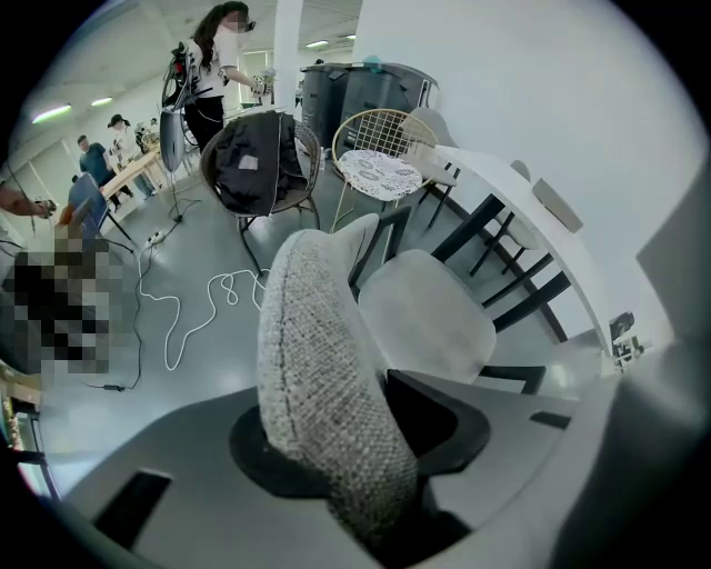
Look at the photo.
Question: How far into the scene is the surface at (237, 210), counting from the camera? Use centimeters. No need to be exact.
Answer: ~57 cm

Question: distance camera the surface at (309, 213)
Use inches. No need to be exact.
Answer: ~47 in

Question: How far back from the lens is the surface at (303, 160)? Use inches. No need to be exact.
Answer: ~67 in

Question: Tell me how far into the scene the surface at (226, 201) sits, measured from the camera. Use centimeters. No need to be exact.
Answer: ~55 cm

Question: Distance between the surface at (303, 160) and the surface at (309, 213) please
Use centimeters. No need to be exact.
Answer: ~112 cm

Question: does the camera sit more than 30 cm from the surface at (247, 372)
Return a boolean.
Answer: True

